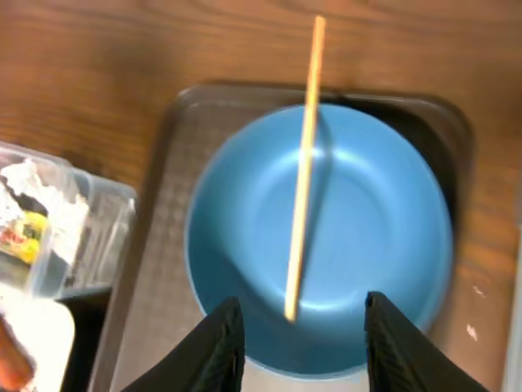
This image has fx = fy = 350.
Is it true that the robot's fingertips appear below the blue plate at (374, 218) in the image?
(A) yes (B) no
(A) yes
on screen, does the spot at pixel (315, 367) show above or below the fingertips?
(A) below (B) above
(A) below
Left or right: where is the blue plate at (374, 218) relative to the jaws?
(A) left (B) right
(B) right
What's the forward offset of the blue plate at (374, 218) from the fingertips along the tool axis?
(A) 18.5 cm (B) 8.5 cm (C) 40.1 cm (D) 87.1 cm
(A) 18.5 cm
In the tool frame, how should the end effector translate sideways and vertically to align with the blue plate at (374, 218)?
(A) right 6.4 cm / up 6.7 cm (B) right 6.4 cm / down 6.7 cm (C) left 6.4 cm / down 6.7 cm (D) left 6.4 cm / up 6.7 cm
(B) right 6.4 cm / down 6.7 cm
